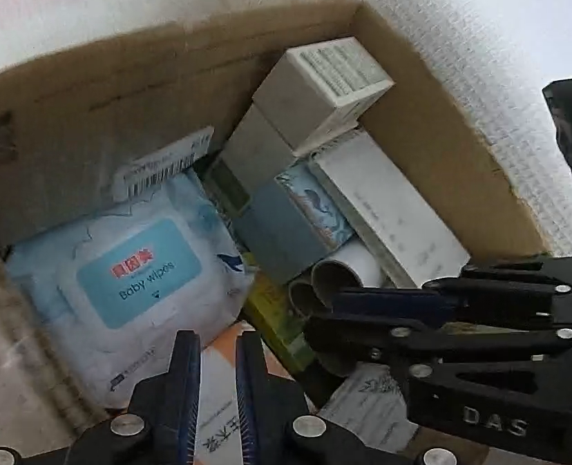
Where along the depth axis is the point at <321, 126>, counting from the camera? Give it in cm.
26.7 centimetres

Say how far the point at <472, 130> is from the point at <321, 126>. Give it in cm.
12.4 centimetres

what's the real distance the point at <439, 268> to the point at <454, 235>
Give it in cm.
4.6 centimetres

